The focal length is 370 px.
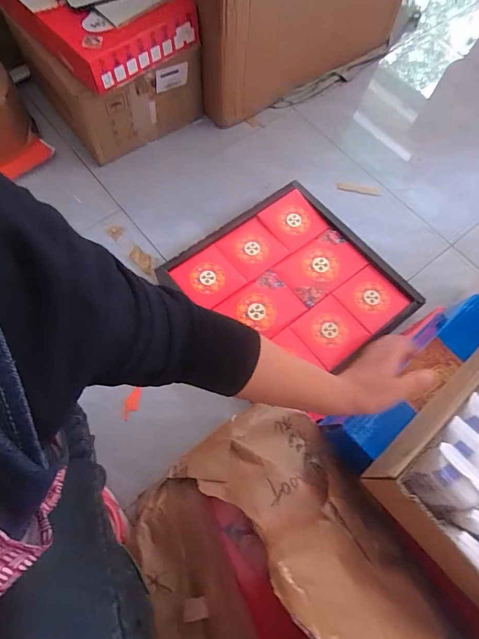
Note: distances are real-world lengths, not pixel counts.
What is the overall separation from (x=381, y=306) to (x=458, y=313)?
0.819ft

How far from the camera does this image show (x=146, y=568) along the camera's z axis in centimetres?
53.8

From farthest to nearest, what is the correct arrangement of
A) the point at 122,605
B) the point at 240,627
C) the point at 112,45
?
the point at 112,45
the point at 240,627
the point at 122,605

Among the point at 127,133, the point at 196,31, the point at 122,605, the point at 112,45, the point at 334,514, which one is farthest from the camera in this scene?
the point at 127,133

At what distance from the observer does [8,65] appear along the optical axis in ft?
3.384

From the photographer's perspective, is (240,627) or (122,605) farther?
(240,627)

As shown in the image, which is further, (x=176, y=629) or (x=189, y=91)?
(x=189, y=91)

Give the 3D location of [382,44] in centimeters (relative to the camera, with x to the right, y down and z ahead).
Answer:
(51.5, -99.3, 139.7)

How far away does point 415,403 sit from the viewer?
1.693 ft

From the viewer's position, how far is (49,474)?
0.197 metres

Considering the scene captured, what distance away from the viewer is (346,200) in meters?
1.039

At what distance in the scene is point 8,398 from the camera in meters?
0.159

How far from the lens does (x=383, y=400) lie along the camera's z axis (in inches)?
16.13

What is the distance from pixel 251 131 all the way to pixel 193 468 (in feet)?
3.138

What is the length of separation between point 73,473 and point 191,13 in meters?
0.977

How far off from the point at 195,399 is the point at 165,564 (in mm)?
308

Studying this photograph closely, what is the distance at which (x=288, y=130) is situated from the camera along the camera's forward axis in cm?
108.3

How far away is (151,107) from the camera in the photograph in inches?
37.33

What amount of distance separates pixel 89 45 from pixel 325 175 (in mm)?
635

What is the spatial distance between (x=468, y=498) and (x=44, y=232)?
0.472m

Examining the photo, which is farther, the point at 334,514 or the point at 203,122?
the point at 203,122

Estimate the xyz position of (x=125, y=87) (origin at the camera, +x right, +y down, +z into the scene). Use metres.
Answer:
(-0.270, -0.537, 0.866)

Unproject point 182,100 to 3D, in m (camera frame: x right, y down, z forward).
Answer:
(-0.157, -0.584, 1.002)
